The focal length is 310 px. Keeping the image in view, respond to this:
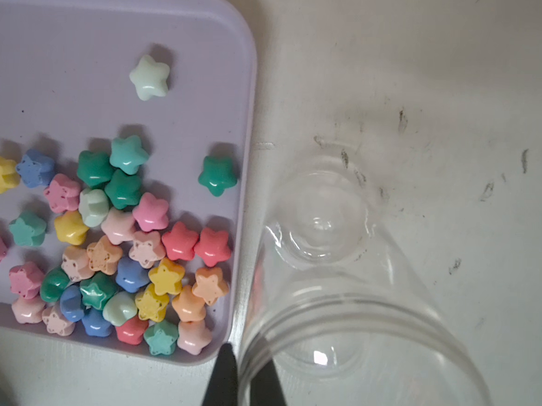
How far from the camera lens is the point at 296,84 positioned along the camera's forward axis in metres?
0.187

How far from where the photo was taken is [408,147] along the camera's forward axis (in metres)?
0.195

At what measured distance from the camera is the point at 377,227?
20.5 centimetres

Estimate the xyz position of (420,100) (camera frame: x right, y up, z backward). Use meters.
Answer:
(0.085, 0.056, -0.188)

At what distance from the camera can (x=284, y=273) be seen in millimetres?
214

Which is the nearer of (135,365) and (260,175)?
(260,175)

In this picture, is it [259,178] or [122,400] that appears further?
[122,400]

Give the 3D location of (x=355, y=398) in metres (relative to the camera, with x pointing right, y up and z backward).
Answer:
(0.057, -0.126, -0.233)

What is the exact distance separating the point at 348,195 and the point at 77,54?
7.56 inches

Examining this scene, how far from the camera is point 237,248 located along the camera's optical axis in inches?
8.11

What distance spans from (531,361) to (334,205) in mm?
156

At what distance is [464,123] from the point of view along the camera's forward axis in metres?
0.191

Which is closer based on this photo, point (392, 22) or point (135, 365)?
point (392, 22)

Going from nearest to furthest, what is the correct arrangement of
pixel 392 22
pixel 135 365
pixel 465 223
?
pixel 392 22 → pixel 465 223 → pixel 135 365

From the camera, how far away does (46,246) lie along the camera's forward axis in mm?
213

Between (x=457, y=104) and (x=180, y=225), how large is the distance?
0.179m

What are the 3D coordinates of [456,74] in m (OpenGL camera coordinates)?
(0.103, 0.068, -0.185)

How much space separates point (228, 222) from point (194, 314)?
6.3 centimetres

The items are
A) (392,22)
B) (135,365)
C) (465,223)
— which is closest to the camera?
(392,22)

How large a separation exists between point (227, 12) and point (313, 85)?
0.212 ft

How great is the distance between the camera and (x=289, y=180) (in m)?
0.200

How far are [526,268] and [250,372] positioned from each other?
0.201 m

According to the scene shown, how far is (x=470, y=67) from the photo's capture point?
18.4 cm
